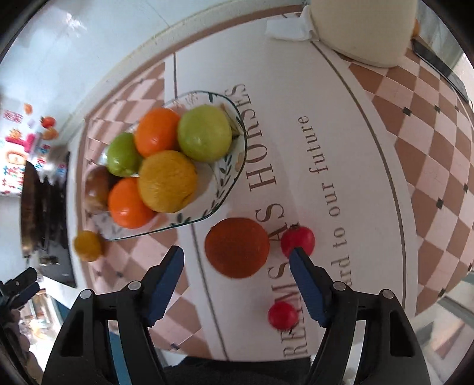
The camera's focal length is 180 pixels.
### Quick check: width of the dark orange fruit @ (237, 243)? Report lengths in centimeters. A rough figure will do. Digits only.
5

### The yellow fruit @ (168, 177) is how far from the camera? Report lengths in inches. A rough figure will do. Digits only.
6

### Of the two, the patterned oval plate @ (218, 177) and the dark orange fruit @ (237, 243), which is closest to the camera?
dark orange fruit

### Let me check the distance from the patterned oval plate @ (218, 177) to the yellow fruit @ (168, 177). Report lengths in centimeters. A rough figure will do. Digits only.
6

